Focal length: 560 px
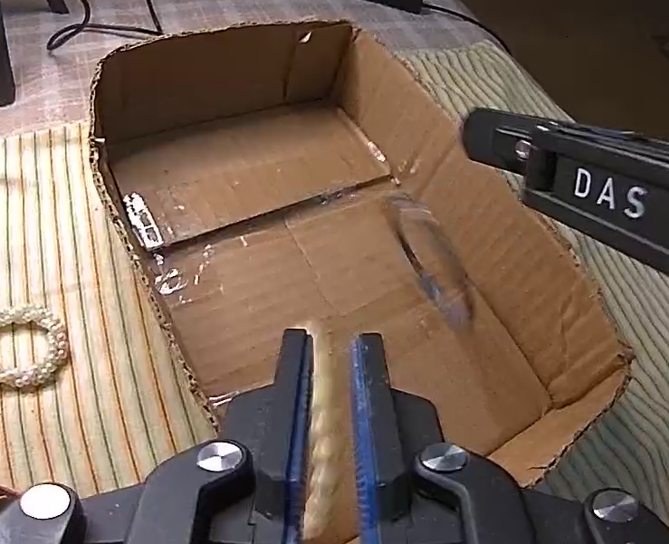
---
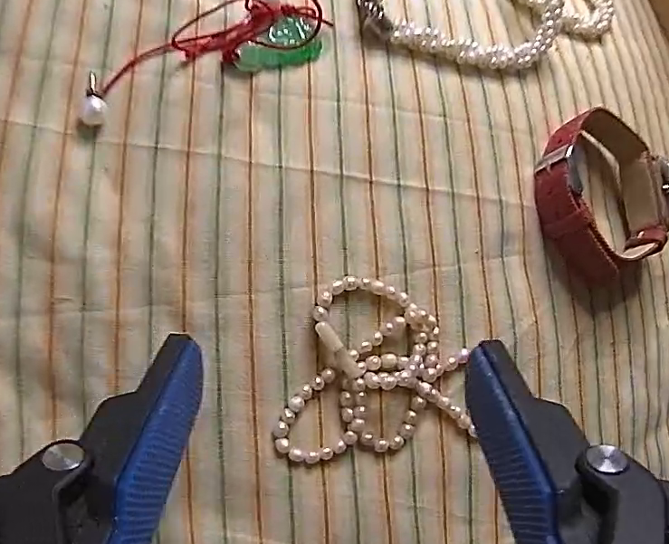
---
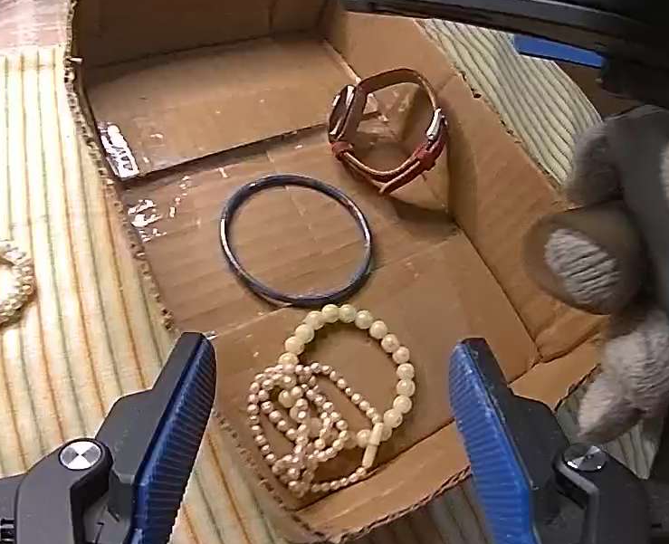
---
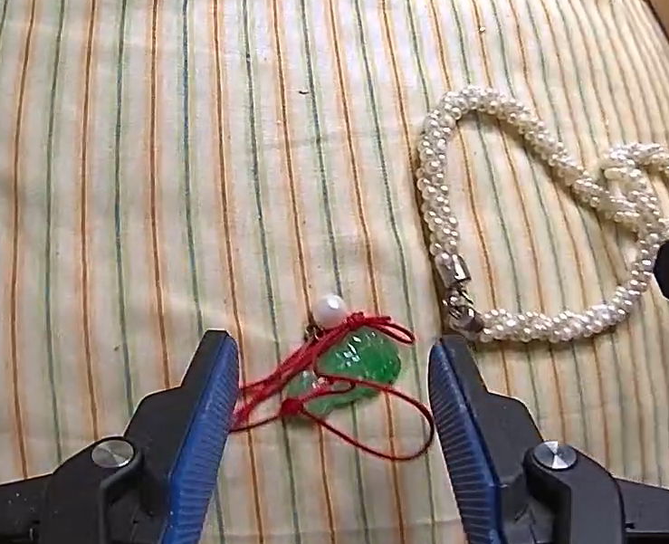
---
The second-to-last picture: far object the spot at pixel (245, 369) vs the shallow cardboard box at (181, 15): the shallow cardboard box at (181, 15)
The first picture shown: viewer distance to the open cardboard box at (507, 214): 27.3 centimetres
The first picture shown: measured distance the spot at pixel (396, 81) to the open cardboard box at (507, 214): 10.3 centimetres
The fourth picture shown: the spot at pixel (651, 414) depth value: 17.1 centimetres
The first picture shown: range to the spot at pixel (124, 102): 27.9 centimetres
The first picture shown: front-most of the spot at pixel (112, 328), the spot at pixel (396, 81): the spot at pixel (112, 328)
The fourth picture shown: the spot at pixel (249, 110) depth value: 15.0 centimetres
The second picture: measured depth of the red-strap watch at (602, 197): 20.0 centimetres
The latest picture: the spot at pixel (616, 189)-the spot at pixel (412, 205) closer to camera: the spot at pixel (412, 205)
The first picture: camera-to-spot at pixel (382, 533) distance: 7.2 centimetres
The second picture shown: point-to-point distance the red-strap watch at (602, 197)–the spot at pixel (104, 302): 18.1 centimetres
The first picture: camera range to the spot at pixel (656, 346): 31.5 centimetres
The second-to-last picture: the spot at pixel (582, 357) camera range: 22.6 centimetres
